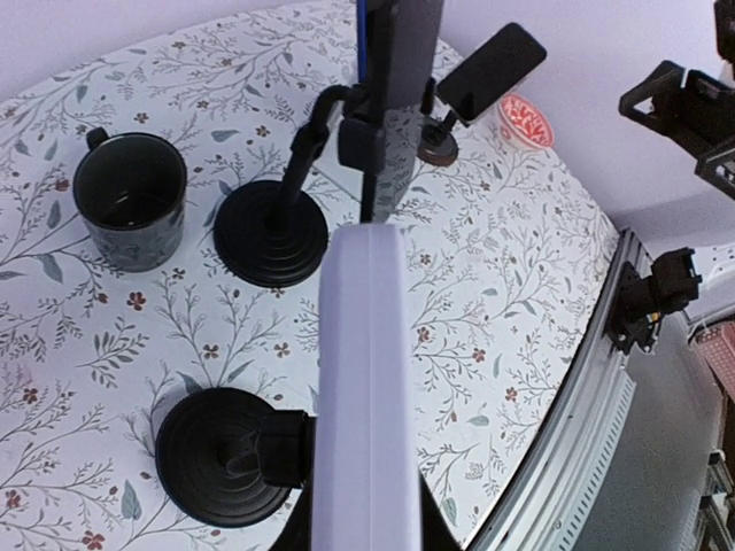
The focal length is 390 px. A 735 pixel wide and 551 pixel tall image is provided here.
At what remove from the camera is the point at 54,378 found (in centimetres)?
24.2

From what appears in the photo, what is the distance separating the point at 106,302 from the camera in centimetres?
28.5

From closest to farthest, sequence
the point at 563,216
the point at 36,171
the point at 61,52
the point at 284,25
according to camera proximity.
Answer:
the point at 36,171
the point at 61,52
the point at 284,25
the point at 563,216

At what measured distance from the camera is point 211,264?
1.108 ft

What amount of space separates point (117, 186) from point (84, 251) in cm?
6.8

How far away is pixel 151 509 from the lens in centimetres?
23.5

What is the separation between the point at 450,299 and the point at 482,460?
0.181 metres

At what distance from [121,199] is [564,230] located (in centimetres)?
61.3

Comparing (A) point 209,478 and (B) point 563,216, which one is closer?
(A) point 209,478

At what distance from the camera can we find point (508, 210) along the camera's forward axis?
53.5cm

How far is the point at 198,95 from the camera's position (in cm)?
40.4

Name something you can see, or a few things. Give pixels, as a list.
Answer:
- phone (365, 379)

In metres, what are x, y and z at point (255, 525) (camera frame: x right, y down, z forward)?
(-0.088, 0.206, 0.262)

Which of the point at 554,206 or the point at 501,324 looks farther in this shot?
the point at 554,206

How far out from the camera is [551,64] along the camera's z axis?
62.1cm

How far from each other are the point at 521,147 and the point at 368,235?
589 mm

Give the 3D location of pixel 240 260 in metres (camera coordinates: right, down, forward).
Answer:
(-0.111, -0.009, 0.340)

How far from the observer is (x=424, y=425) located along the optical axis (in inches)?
14.01
